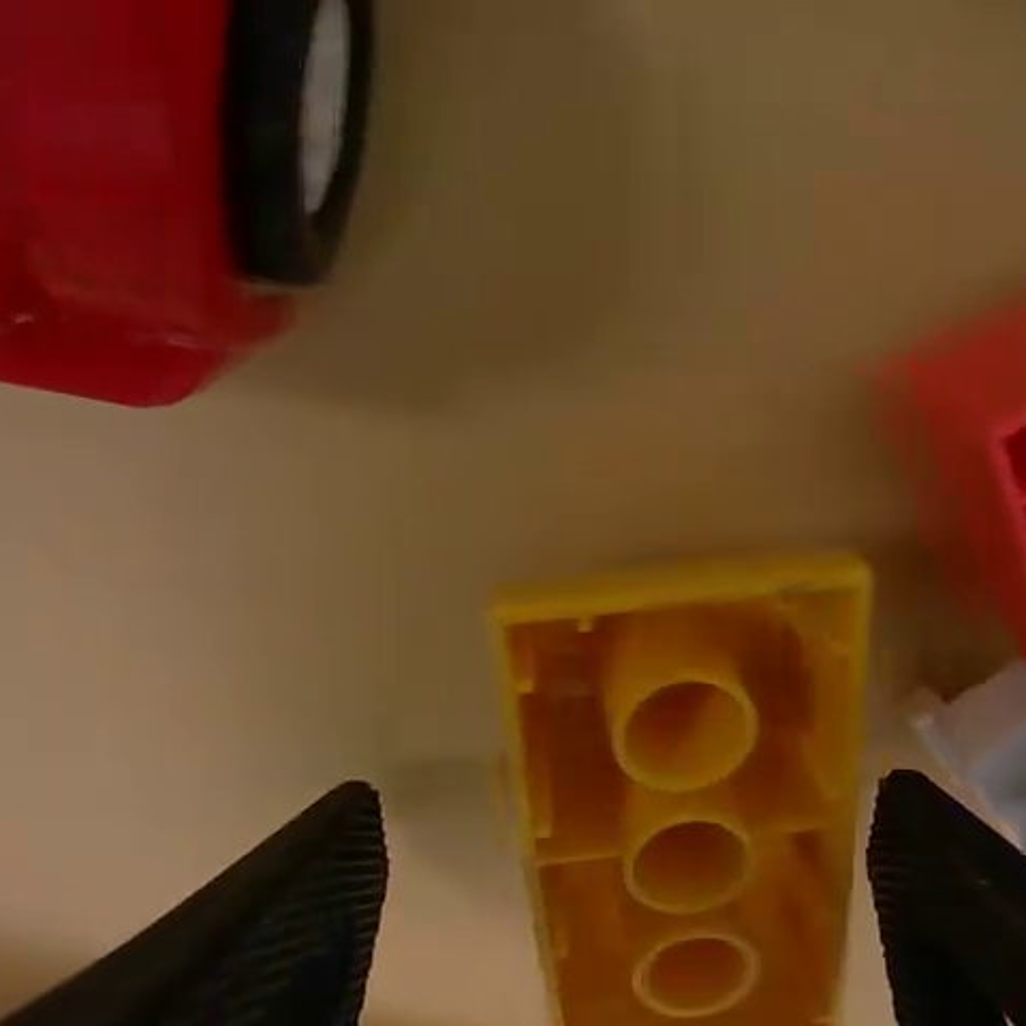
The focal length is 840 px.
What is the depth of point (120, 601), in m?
0.088
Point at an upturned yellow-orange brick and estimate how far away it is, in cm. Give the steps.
Pixel: (689, 873)
Edge pixels: (509, 788), (856, 788)
Size in the image = 856 - 509 = 347 px
Physical size ≈ 3.4 cm
Depth = focal length * physical size / size in the image = 840 * 3.4 / 347 = 8.2 cm
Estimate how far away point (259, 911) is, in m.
0.065
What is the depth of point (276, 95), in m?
0.054
